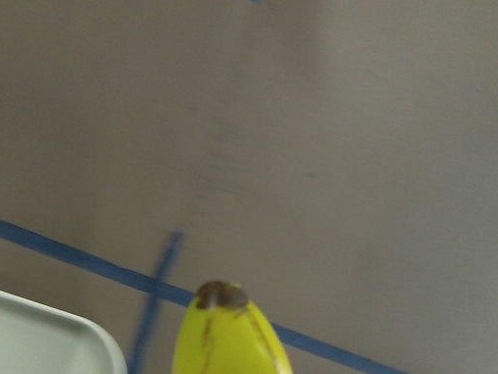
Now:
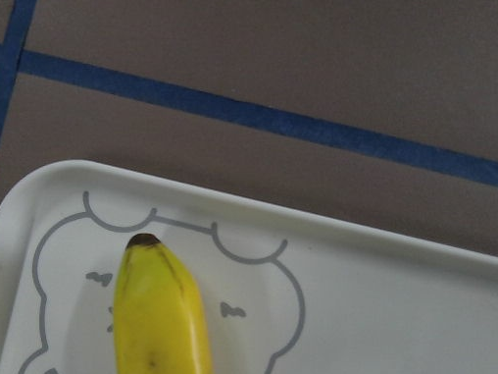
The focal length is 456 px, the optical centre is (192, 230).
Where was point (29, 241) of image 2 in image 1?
out of view
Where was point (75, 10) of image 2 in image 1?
out of view
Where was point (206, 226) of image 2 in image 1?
out of view
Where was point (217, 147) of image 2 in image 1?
out of view
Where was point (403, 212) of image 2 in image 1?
out of view
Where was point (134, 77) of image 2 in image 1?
out of view
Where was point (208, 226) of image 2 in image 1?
out of view
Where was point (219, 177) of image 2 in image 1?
out of view
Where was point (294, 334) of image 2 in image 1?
out of view
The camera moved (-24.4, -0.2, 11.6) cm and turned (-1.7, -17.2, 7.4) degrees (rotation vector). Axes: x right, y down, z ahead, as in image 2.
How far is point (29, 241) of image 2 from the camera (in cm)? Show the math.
Match in image 1: out of view, so can't triangulate
Estimated depth ≈ 18.9 cm
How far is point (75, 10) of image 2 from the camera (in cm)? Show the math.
Match in image 1: out of view, so can't triangulate
Estimated depth ≈ 19.3 cm
